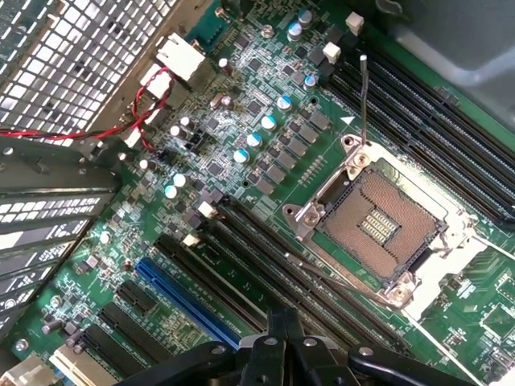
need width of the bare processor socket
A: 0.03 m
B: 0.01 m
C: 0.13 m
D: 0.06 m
D
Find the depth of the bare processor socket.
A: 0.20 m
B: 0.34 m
A
